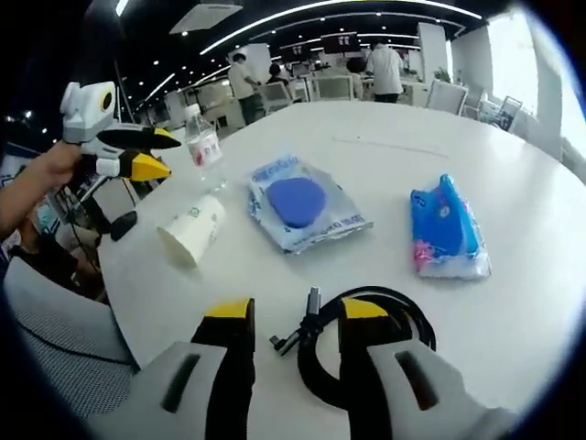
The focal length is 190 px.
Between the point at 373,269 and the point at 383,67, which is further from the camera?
the point at 383,67

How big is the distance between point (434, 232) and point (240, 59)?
381.5cm

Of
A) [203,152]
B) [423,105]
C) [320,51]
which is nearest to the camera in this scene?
[203,152]

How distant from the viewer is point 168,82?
3.608 meters

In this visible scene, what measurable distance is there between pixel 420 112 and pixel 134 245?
3.432 ft

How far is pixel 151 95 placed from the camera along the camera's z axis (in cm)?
351.8

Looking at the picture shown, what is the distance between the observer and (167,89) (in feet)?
12.157

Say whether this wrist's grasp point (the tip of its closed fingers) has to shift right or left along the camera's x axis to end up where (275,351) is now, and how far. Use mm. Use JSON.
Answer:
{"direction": "left", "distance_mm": 29}

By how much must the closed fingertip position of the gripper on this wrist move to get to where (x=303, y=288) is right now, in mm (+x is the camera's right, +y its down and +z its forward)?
(-4, 15, 52)

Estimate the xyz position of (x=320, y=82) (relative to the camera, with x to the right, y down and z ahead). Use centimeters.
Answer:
(29.8, -159.9, 189.5)

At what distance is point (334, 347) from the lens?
130mm

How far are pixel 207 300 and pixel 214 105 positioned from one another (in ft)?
17.210

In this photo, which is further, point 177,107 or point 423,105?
point 177,107

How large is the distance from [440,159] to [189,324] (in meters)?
0.500

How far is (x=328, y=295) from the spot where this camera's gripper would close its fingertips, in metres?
0.048

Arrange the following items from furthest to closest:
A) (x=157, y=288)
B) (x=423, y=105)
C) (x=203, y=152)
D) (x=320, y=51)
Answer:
1. (x=320, y=51)
2. (x=423, y=105)
3. (x=203, y=152)
4. (x=157, y=288)

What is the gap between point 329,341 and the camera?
135 mm

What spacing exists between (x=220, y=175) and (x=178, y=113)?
574.5 centimetres

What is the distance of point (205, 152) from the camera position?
0.304m

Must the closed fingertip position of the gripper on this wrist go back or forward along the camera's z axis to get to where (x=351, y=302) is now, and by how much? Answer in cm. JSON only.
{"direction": "back", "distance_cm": 3.5}

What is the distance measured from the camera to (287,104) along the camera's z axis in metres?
2.534

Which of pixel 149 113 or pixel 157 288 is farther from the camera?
pixel 149 113

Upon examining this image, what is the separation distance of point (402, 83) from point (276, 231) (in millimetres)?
3072

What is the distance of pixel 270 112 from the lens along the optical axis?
8.994ft

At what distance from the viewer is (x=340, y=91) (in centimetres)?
184.0

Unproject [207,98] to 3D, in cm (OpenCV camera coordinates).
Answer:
(-240.9, -320.6, 416.5)

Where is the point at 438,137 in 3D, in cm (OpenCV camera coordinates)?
(39.1, -21.6, 39.5)
